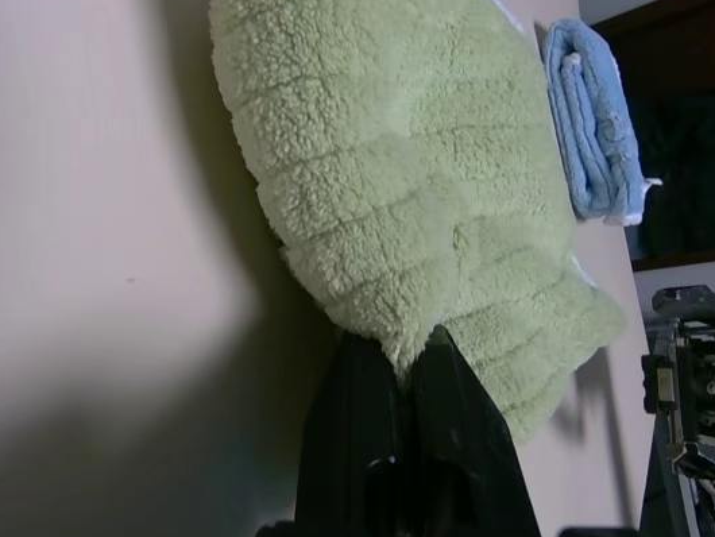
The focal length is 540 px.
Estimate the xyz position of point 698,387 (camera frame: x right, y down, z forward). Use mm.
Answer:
(201, 71, 319)

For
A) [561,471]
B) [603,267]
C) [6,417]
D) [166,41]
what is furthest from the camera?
[603,267]

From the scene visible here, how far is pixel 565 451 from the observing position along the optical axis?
1.066ft

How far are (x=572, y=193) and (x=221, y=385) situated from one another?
40.6 cm

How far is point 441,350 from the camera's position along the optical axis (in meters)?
0.098

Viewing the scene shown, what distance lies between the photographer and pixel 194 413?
10.7cm

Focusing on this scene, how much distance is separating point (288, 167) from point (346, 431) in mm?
49

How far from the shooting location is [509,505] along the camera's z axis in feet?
0.235

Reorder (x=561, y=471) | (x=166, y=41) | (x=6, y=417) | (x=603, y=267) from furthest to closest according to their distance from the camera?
(x=603, y=267) → (x=561, y=471) → (x=166, y=41) → (x=6, y=417)

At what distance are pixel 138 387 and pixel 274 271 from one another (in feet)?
0.154

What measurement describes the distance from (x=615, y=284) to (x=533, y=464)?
1.315 feet

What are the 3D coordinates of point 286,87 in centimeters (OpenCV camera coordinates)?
(-1.3, -3.3, 9.8)

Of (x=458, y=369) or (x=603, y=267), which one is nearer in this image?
(x=458, y=369)

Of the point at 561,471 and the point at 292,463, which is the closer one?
the point at 292,463

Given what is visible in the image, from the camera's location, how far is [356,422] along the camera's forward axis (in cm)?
7.9

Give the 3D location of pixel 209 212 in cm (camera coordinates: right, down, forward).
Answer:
(-3.3, -1.3, 11.9)

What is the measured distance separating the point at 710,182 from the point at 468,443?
1.484 m

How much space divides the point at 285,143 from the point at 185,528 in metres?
0.076

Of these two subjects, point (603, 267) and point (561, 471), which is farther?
point (603, 267)

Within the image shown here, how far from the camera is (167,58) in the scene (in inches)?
4.56

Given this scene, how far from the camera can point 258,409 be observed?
12.1 centimetres

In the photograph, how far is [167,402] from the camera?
4.02 inches

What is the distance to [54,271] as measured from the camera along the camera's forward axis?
0.286ft
